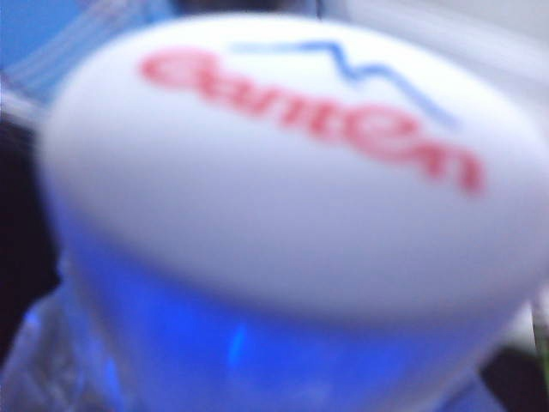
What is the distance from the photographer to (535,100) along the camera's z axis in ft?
1.330

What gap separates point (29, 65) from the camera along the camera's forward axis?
295mm

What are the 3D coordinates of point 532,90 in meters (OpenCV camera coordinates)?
(0.259, -0.117, 0.401)

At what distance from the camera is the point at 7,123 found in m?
0.289

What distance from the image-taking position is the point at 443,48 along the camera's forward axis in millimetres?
401

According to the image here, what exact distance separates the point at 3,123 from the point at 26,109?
0.025 metres

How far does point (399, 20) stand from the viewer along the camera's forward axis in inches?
15.69

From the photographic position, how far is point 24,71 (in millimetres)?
300

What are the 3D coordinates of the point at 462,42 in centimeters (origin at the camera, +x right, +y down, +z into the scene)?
(18.5, -16.3, 39.5)

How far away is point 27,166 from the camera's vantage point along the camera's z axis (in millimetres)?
264

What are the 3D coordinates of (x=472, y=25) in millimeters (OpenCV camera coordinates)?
(190, -176, 385)

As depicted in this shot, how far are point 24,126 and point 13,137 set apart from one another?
0.016 m

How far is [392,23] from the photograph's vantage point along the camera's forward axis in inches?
15.78

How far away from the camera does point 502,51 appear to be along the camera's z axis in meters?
0.390
